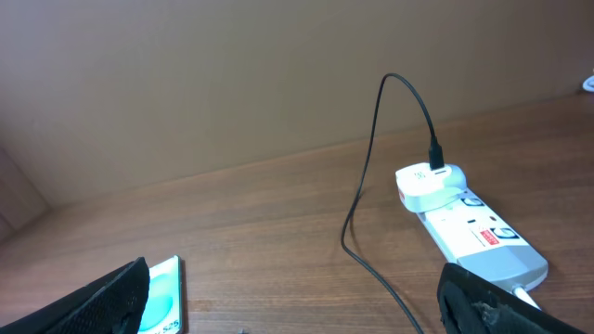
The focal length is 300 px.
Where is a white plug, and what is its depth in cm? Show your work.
Position in the image: (430, 188)
Edges: (399, 194), (463, 175)
Size in the image = sqrt((463 - 399)^2 + (194 - 175)^2) = 67 px
True size: about 6.8 cm
Distance from the camera = focal length * true size / size in the image = 300 * 6.8 / 67 = 30.4 cm
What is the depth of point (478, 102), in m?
0.541
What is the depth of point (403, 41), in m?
0.517
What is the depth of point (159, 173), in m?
0.776
